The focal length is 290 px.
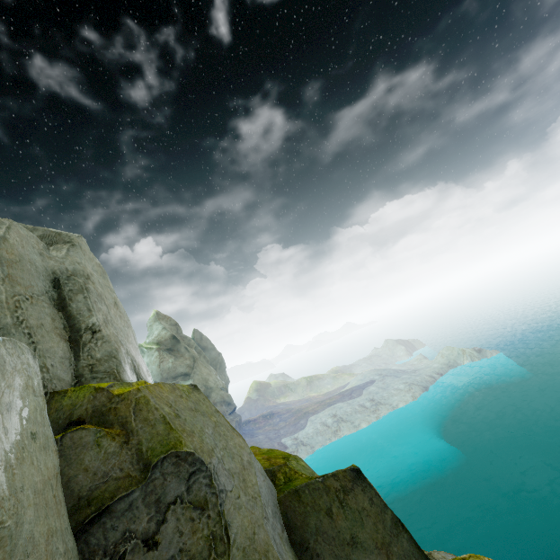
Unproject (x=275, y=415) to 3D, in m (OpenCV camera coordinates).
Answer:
(-0.89, 28.46, 60.33)

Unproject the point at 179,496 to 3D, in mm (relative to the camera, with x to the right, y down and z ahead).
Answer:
(-2321, 5020, 6714)

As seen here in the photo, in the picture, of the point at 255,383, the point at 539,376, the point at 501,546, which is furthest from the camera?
the point at 255,383

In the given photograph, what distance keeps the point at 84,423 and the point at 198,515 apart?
3603 millimetres

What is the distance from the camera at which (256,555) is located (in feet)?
21.7

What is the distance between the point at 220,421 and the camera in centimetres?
959

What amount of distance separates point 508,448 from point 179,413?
5427cm

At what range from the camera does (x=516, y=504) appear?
31232mm

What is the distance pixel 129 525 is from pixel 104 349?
6.65m

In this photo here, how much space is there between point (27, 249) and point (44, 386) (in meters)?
4.96

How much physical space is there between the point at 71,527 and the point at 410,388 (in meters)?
55.6

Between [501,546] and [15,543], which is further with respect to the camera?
[501,546]

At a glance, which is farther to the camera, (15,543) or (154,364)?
(154,364)

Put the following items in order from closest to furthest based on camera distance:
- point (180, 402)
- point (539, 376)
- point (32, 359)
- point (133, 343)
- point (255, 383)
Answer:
point (32, 359)
point (180, 402)
point (133, 343)
point (539, 376)
point (255, 383)

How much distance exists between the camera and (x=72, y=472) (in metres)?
6.05

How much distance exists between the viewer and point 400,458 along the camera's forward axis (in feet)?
119

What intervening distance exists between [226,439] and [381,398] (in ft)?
164

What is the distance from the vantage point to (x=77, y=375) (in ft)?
32.2

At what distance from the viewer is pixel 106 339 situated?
37.0 ft

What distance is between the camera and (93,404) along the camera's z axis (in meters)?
7.64

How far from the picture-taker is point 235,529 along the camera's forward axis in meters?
6.75

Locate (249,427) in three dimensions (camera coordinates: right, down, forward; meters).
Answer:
(-5.95, 29.07, 56.81)

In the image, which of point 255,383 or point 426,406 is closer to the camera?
point 426,406
